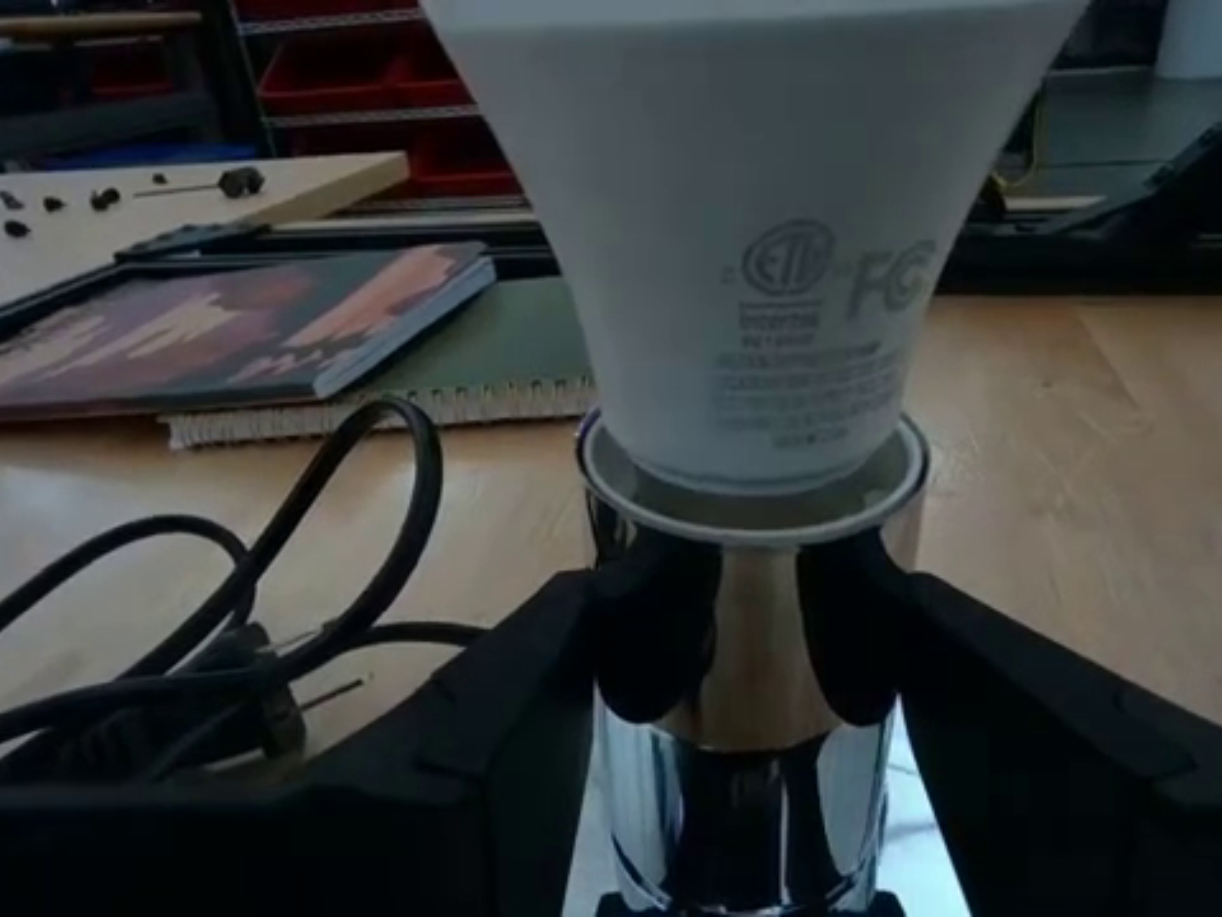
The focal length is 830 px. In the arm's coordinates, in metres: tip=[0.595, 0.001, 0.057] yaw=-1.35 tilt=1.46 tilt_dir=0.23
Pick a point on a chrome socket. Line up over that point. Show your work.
Chrome socket: at (744, 689)
Going straight down, the gripper lands at: (748, 891)
Gap right in the picture ≈ -0.001 m
Gap up in the picture ≈ -0.017 m (as if seen from straight overhead; perspective puts the point's pixel above the landing spot)
Picture right, in the arm's axes = (cos(yaw), sin(yaw)) = (cos(-1.35), sin(-1.35)) = (0.219, -0.976)
Picture up, in the arm's axes = (-sin(yaw), cos(yaw)) = (0.976, 0.219)
Move = gap right · picture right + gap up · picture up = -0.001 · (0.219, -0.976) + (-0.017) · (0.976, 0.219) = (-0.017, -0.003) m
Goal = tip + move = (0.595, 0.001) + (-0.017, -0.003) = (0.578, -0.002) m
Length of the move = √((-0.017)² + (-0.003)²) = 0.017 m
Lined up to begin with (within 0.02 m)? 0.017 < 0.02, so yes
